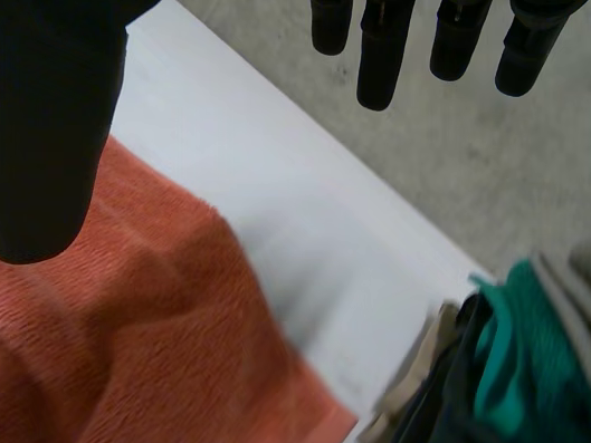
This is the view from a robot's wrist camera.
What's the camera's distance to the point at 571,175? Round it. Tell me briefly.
Maybe 54 centimeters.
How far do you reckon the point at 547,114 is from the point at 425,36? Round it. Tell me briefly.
~18 centimeters
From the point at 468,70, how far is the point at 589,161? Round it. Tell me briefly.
Estimated: 18 centimeters.
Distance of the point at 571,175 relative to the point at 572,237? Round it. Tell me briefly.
I'd say 8 centimeters.
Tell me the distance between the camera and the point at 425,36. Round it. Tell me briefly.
55 centimeters or so.
